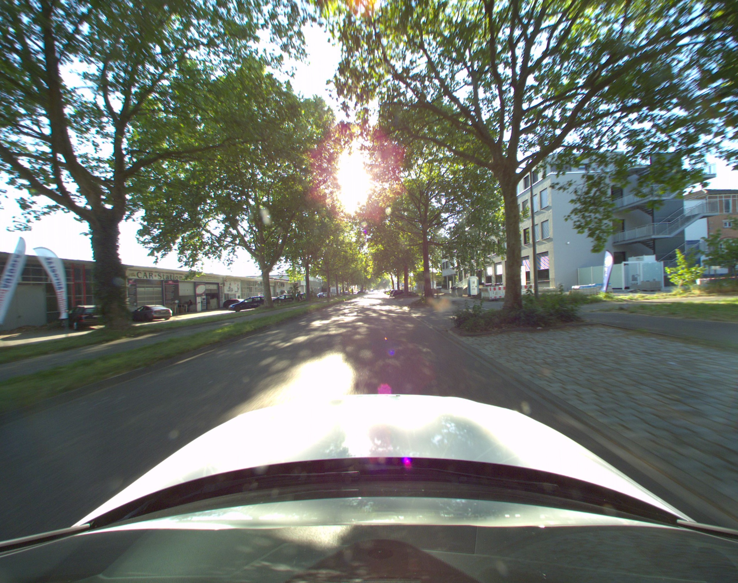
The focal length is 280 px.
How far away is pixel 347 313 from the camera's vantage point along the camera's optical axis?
18.8 meters

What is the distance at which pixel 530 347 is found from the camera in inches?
254

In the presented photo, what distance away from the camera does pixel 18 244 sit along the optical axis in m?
8.42

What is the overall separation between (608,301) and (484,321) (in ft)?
37.1

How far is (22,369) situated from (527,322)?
1247cm

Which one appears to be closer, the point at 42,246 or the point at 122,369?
the point at 122,369

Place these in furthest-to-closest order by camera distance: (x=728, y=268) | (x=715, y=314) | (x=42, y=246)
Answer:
(x=728, y=268) → (x=42, y=246) → (x=715, y=314)

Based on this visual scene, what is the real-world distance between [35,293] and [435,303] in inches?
1174

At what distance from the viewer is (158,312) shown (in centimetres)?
2530

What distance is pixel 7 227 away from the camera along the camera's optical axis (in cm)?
1135

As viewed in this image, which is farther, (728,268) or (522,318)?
(728,268)

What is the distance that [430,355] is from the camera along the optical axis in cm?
637

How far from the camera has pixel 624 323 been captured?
8.00m

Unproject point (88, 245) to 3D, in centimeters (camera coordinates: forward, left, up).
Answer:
(985, 1018, 156)

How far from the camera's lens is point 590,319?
29.4ft

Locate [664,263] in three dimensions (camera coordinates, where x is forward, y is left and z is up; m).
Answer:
(22.65, -23.82, 2.17)

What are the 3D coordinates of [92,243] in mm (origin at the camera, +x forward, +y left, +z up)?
(9927, 10137, 1659)

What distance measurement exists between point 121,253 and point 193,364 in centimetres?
751

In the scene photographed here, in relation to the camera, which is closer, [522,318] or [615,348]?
[615,348]

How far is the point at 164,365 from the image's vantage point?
258 inches

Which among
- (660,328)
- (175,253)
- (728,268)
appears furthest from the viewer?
(175,253)

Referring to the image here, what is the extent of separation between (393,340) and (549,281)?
25.8 m

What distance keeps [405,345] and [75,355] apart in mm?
8279
